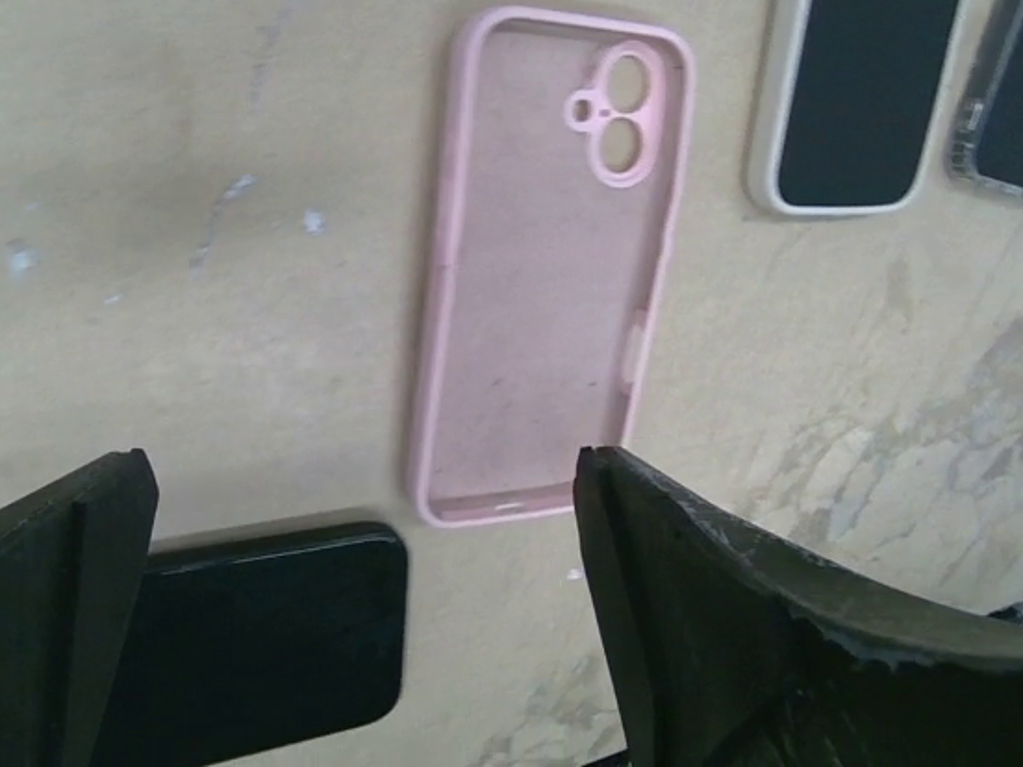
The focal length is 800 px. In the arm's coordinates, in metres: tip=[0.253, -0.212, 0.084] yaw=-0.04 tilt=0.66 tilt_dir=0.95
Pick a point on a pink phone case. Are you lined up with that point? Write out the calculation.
Pink phone case: pixel (551, 219)
Going straight down, the gripper lands at: (268, 349)
Error right in the image ≈ 0.087 m
Error up in the image ≈ 0.029 m
Image right, in the arm's axes = (cos(yaw), sin(yaw)) = (cos(-0.04), sin(-0.04)) = (0.999, -0.040)
Image up, in the arm's axes = (-sin(yaw), cos(yaw)) = (0.040, 0.999)
Move = error right · image right + error up · image up = 0.087 · (0.999, -0.040) + 0.029 · (0.040, 0.999) = (0.088, 0.025) m
New position = tip + move = (0.253, -0.212) + (0.088, 0.025) = (0.341, -0.187) m
Length of the move = √(0.088² + 0.025²) = 0.091 m
Lined up (within 0.02 m)? 0.091 ≥ 0.02, so no
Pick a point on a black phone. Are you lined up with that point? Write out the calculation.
Black phone: pixel (267, 627)
Going straight down, the gripper lands at: (268, 349)
Error right in the image ≈ -0.005 m
Error up in the image ≈ -0.084 m
Image right, in the arm's axes = (cos(yaw), sin(yaw)) = (cos(-0.04), sin(-0.04)) = (0.999, -0.040)
Image up, in the arm's axes = (-sin(yaw), cos(yaw)) = (0.040, 0.999)
Move = error right · image right + error up · image up = -0.005 · (0.999, -0.040) + (-0.084) · (0.040, 0.999) = (-0.008, -0.084) m
New position = tip + move = (0.253, -0.212) + (-0.008, -0.084) = (0.245, -0.296) m
Length of the move = √((-0.008)² + (-0.084)²) = 0.084 m
Lined up (within 0.02 m)? 0.084 ≥ 0.02, so no
